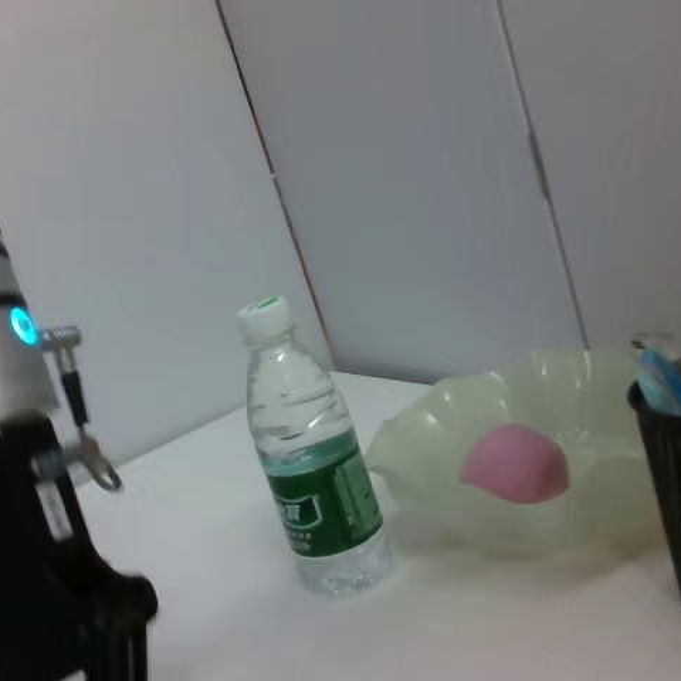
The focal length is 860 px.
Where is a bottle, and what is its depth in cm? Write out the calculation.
Location: (301, 429)
Edges: (259, 301), (355, 589)
Apparent size = √((355 - 259)² + (589 - 301)²) = 304 px
Real size ≈ 17.9 cm
Depth = focal length × real size / apparent size = 860 × 17.9 / 304 = 50.6 cm
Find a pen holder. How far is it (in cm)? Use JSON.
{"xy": [670, 439], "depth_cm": 36.3}
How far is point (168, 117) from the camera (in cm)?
90.4
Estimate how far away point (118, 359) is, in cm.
90.7
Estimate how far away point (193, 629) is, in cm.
53.0
